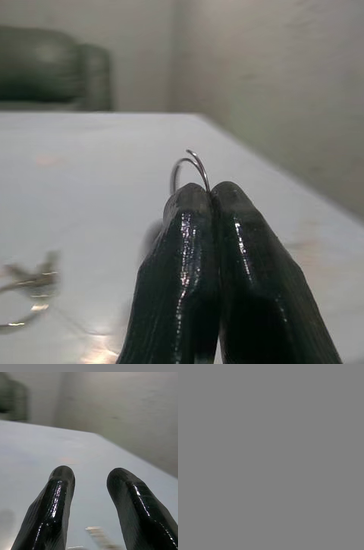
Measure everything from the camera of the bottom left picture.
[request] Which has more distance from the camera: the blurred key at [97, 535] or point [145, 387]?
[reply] point [145, 387]
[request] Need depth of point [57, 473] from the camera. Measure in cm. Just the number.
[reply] 8.1
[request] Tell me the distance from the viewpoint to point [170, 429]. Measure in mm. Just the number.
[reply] 839
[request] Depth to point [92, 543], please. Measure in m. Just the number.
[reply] 0.170
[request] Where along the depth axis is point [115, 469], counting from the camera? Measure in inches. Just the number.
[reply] 3.9
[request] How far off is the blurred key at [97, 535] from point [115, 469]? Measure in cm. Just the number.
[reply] 11.8
